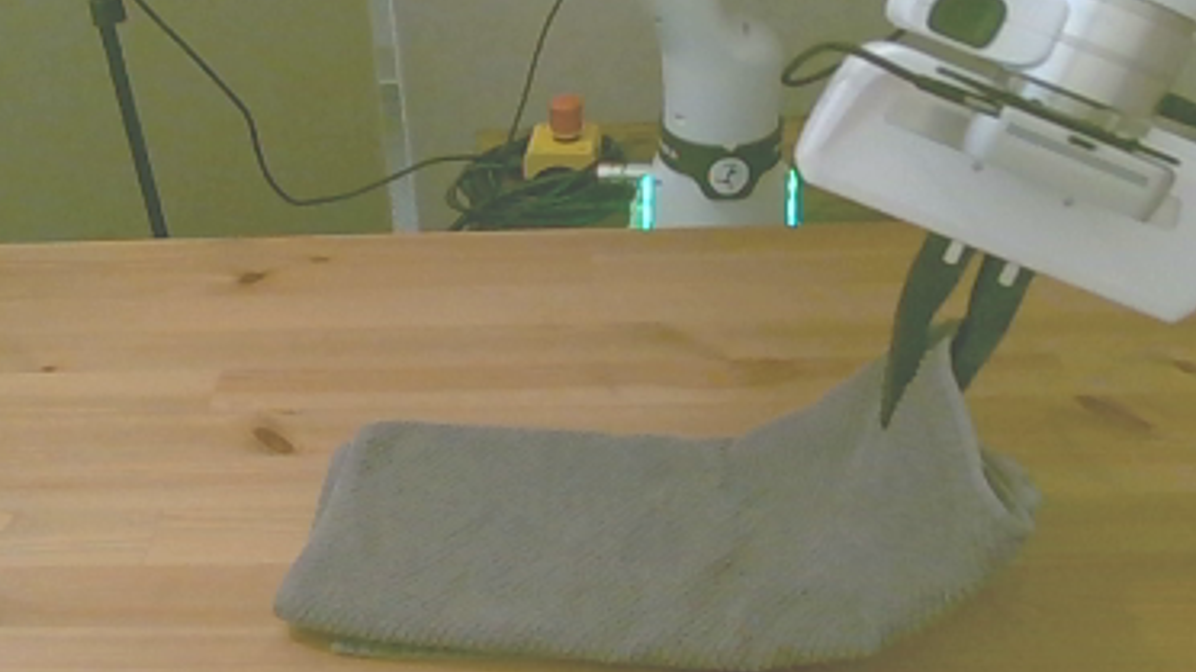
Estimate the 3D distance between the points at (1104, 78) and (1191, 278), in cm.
10.9
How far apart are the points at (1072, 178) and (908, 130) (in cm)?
7.8
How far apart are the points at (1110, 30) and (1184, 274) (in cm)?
12.4
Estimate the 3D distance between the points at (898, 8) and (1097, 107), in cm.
9.9
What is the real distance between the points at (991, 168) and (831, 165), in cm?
7.2
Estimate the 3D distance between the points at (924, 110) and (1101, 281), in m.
0.115
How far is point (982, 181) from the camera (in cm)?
58.4
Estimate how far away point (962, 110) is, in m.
0.579
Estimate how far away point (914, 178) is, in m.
0.587
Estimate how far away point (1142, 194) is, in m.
0.577
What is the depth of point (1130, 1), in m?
0.531
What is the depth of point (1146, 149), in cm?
56.9
